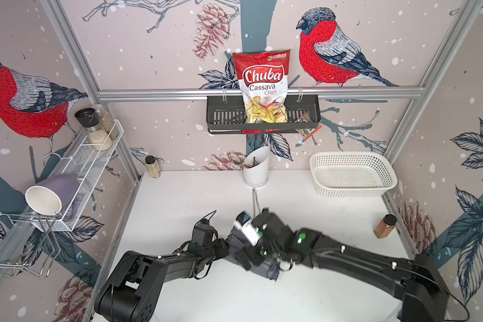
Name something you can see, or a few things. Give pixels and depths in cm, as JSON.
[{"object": "white perforated plastic basket", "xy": [336, 174], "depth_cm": 123.1}, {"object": "clear glass jar", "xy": [107, 122], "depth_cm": 86.7}, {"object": "red handled brush", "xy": [301, 143], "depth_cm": 117.8}, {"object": "purple white cup", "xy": [47, 199], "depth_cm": 62.2}, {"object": "small yellow spice jar", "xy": [153, 165], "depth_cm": 118.2}, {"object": "red Chuba chips bag", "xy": [263, 77], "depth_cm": 82.1}]
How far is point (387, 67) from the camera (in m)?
0.91
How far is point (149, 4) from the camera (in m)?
0.76
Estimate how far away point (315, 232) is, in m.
0.59
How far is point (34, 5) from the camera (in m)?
0.70
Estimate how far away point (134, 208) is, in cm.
113.9
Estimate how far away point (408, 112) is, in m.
1.02
